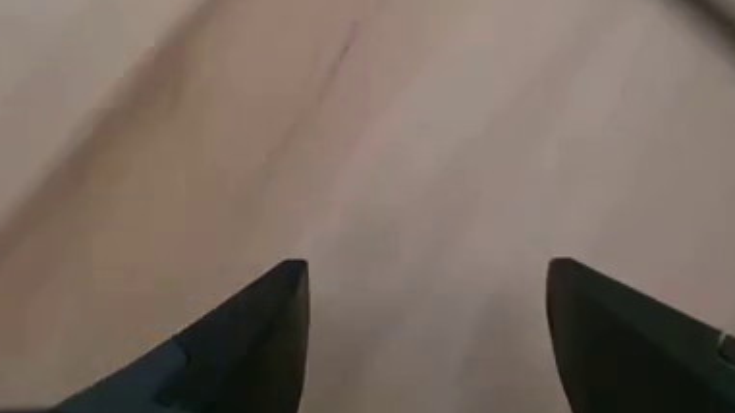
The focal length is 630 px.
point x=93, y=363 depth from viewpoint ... 11 centimeters.
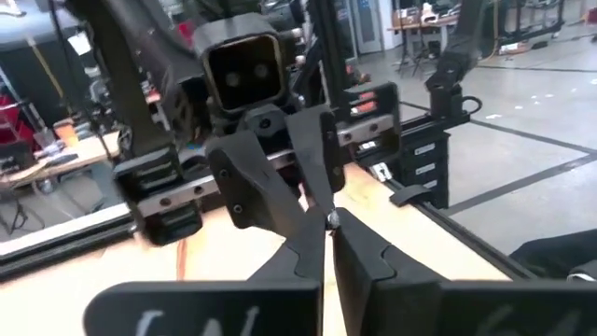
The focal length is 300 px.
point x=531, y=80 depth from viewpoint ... 321 centimeters.
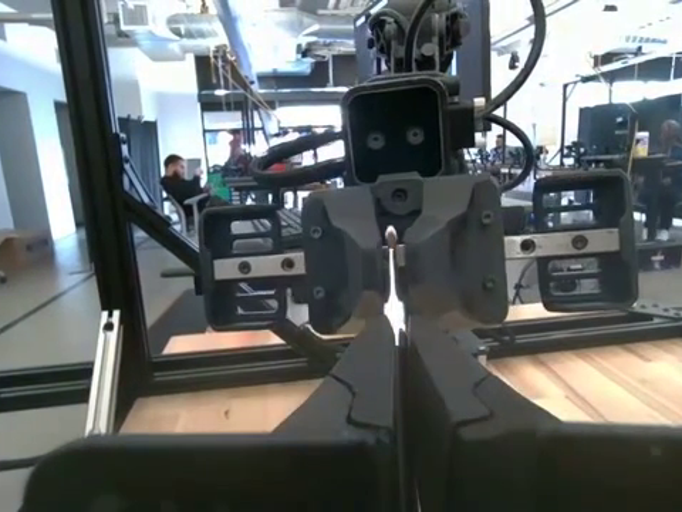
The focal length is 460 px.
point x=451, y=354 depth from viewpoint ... 8 centimeters.
